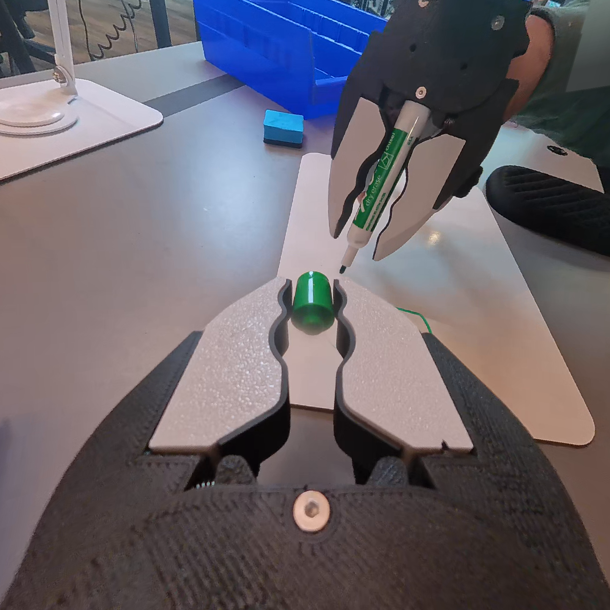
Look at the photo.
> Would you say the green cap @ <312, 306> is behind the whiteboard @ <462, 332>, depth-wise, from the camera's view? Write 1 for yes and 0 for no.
0
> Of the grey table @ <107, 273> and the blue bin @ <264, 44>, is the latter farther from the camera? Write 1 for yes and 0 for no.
1
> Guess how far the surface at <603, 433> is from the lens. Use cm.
19.9
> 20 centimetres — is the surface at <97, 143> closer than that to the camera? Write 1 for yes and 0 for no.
0
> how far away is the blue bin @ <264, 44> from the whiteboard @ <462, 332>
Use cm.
46.2
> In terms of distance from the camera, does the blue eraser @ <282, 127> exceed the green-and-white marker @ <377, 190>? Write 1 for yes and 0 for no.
1
